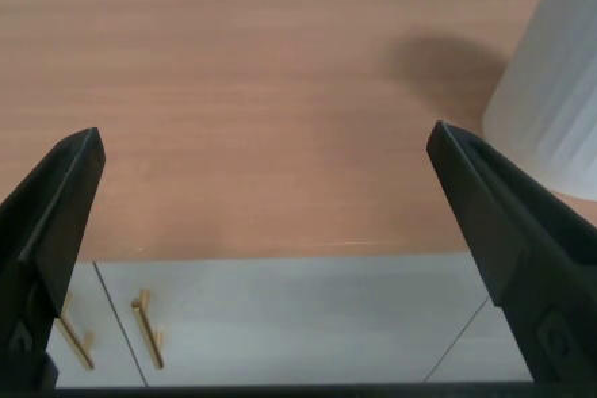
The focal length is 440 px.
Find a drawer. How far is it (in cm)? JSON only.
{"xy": [328, 321], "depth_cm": 45.9}
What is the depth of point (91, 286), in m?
0.382
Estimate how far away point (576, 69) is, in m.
0.327
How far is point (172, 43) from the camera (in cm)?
59.5
